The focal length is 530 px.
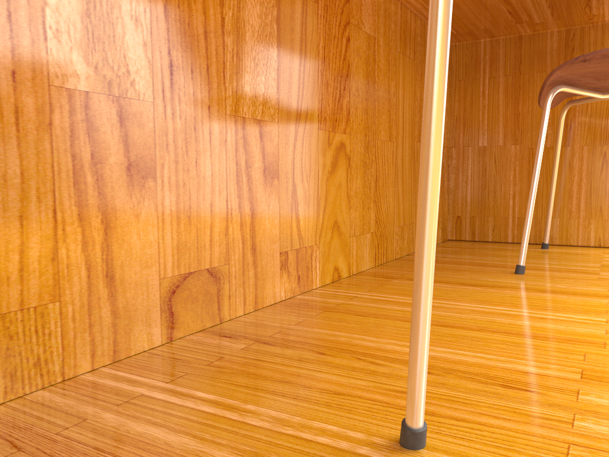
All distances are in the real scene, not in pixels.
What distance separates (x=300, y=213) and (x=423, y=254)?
507mm

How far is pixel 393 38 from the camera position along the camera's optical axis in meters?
1.11

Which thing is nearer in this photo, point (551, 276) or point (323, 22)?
point (323, 22)

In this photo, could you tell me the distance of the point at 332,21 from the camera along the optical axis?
877 mm

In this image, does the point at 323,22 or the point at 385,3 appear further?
the point at 385,3

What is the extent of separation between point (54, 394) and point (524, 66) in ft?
4.47

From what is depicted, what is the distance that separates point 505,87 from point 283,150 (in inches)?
36.0

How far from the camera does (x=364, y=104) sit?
100cm

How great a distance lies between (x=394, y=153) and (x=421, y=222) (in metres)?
0.86

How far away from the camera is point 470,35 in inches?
55.3

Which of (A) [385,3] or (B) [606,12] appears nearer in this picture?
(A) [385,3]

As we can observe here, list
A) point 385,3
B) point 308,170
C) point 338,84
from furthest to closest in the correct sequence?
point 385,3 → point 338,84 → point 308,170

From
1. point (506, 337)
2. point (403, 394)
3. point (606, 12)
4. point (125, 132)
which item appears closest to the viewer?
point (403, 394)

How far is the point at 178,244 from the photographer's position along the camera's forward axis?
585 mm

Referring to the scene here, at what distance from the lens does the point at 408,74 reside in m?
1.20

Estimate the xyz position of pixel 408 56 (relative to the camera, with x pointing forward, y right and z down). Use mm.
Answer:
(1196, 237, -389)

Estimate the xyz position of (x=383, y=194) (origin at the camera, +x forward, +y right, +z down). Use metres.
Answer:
(1.10, 0.17, -0.07)

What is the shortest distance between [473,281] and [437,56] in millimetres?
699

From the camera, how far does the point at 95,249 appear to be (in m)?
0.49

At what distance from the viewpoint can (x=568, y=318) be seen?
2.19 ft

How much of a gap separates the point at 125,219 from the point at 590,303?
63cm

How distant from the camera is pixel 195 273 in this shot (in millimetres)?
611

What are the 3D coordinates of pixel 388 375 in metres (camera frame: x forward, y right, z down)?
(0.48, 0.08, 0.13)
